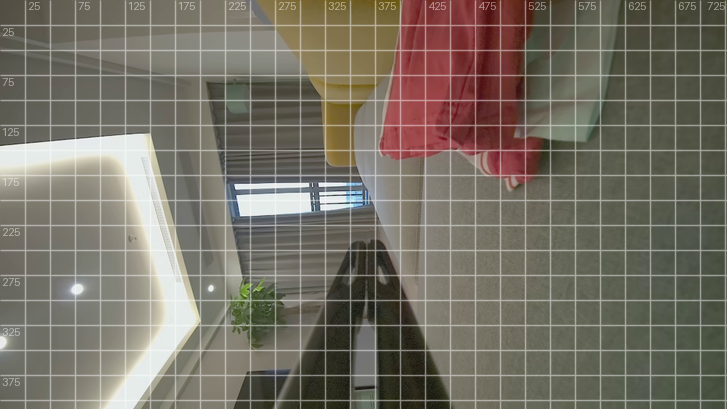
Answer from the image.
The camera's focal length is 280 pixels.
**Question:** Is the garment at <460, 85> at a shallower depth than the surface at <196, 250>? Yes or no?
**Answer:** yes

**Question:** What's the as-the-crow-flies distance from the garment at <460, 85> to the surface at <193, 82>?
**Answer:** 4.05 m

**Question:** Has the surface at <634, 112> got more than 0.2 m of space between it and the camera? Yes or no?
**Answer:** no

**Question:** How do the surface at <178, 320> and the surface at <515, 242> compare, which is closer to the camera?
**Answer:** the surface at <515, 242>

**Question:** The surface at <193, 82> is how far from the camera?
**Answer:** 3.22 m

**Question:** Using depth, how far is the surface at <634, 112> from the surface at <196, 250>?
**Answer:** 4.06 m

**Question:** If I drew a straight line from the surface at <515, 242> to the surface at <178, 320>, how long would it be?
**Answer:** 3.69 m

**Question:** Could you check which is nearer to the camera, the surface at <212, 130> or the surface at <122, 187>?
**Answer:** the surface at <122, 187>

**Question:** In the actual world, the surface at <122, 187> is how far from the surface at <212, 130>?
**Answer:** 1.42 m

